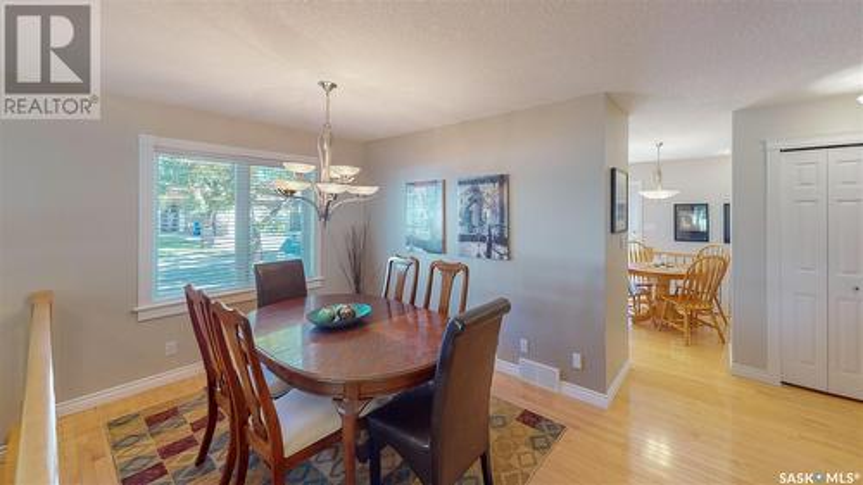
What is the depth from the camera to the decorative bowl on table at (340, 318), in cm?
213.8
